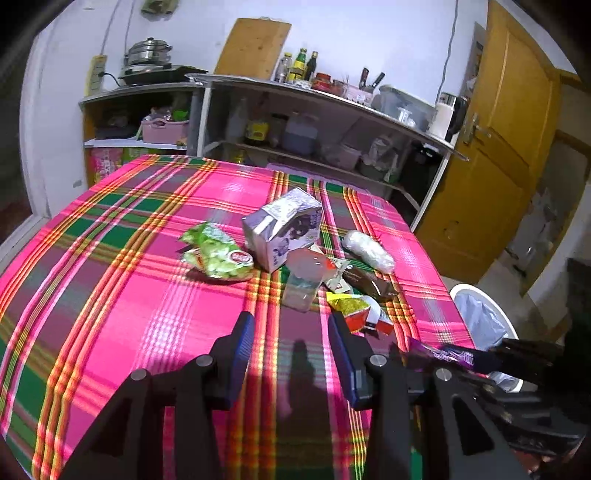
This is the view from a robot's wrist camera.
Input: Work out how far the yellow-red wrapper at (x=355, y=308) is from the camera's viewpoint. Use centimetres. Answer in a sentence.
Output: I'd estimate 17 centimeters.
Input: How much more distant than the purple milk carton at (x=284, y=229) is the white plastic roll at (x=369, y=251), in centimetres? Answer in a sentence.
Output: My estimate is 6 centimeters.
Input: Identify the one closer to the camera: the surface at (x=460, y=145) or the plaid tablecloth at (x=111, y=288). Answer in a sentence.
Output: It's the plaid tablecloth at (x=111, y=288).
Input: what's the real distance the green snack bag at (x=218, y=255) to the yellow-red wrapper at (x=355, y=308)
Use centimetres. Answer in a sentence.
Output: That's roughly 12 centimeters.
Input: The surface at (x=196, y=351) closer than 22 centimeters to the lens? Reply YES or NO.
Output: YES.
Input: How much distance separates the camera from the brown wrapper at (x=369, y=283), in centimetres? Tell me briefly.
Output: 22 centimeters from the camera.
